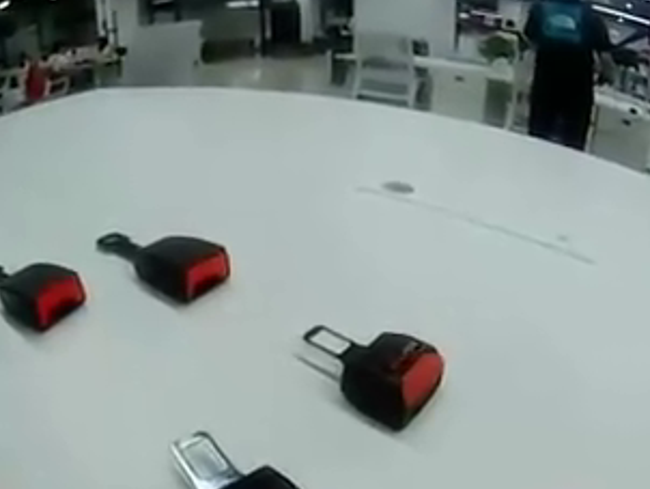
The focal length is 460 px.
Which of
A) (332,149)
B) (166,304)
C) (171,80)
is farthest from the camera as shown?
(171,80)

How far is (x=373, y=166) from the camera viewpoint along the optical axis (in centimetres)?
70.7

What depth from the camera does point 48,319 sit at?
0.973 ft

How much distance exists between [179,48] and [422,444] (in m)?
1.747

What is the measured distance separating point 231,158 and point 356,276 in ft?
1.325

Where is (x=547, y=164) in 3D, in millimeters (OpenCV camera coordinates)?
(471, -179, 870)

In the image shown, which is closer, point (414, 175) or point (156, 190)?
point (156, 190)

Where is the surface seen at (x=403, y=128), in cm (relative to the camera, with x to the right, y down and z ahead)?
(18.4, -26.6, 101.0)

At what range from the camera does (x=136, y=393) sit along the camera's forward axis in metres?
0.251

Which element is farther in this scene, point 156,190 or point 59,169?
point 59,169

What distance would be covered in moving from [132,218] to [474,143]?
74.3 cm

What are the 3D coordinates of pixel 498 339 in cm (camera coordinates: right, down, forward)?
(13.5, 6.7, 32.6)

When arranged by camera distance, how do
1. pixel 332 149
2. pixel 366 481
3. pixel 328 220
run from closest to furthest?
pixel 366 481
pixel 328 220
pixel 332 149

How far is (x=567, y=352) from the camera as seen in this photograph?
315 millimetres

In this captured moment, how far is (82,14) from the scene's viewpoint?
4.943 metres

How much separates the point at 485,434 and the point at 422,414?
0.133 ft

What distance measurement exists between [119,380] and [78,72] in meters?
4.864

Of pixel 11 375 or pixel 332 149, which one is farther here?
pixel 332 149

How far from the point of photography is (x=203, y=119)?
3.352ft

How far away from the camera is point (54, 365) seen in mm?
265

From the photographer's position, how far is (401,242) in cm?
46.6

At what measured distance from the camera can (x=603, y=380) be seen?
0.939ft

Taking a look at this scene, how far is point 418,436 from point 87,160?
0.728m
